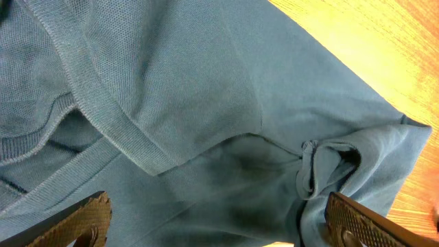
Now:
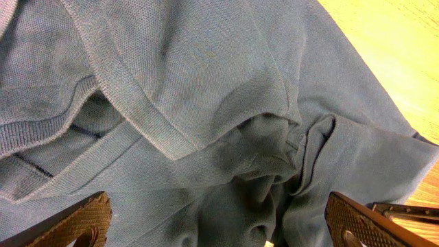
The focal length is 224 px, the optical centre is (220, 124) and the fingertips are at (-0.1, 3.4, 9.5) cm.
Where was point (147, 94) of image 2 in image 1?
[126, 112]
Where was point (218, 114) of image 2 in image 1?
[199, 131]
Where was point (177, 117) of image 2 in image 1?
[156, 133]
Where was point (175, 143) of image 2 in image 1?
[154, 159]
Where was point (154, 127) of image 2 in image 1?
[133, 143]
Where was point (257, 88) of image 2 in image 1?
[236, 107]
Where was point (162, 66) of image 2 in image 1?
[141, 85]
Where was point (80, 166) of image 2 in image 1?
[57, 181]
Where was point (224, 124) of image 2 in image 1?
[204, 141]
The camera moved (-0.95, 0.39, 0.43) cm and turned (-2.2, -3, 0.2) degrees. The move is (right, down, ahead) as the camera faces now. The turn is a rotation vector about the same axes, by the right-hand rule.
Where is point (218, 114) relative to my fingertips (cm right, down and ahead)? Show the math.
In image 1: (199, 131)
Lens distortion: small
Without the rotation = (199, 131) rotated by (2.2, 3, -0.2) degrees = (211, 122)
Shift in y = 122 - 114 = 8 px, too small to triangulate
Depth by eye ≈ 17.6 cm
Right of the camera = (x - centre x) * depth / focal length = (218 - 220) * 17.6 / 224 = -0.2 cm
Down from the camera = (y - centre y) * depth / focal length = (114 - 124) * 17.6 / 224 = -0.8 cm
Offset = (right, down, depth) - fingertips = (-0.2, -0.8, 17.6) - (-0.1, 3.4, 9.5) = (-0.1, -4.2, 8.1) cm
Between the fingers? no
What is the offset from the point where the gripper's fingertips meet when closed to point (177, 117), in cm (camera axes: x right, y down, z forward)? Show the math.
In image 1: (156, 133)
Lens distortion: small
Without the rotation = (156, 133) rotated by (2.2, 3, -0.2) degrees = (169, 125)
Shift in x = 169 - 177 = -8 px, too small to triangulate
Depth by eye ≈ 15.4 cm
Right of the camera = (x - centre x) * depth / focal length = (177 - 220) * 15.4 / 224 = -3.0 cm
Down from the camera = (y - centre y) * depth / focal length = (117 - 124) * 15.4 / 224 = -0.5 cm
Offset = (right, down, depth) - fingertips = (-3.0, -0.5, 15.4) - (-0.1, 3.4, 9.5) = (-2.9, -3.9, 5.9) cm
Between the fingers? no
